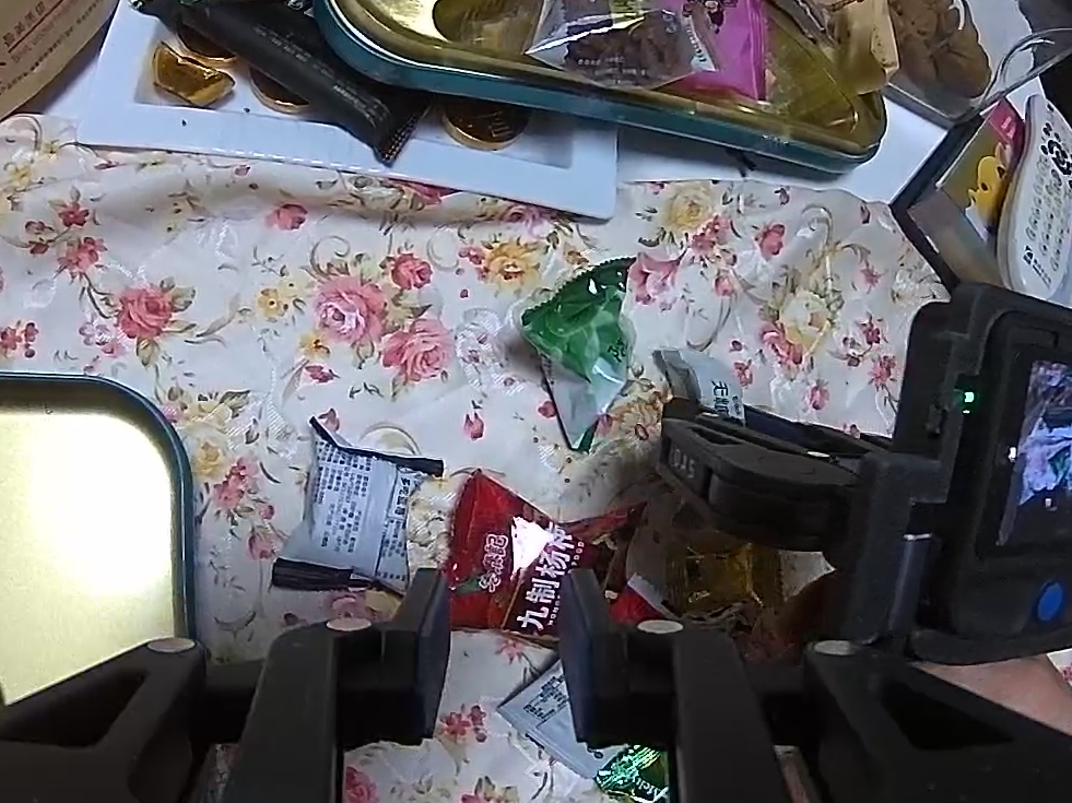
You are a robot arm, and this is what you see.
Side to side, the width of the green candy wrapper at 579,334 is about 3.8 centimetres.
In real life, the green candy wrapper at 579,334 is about 7.0 centimetres long.
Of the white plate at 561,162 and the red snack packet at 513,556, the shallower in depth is the red snack packet.
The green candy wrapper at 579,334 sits 32.1 centimetres from the camera.
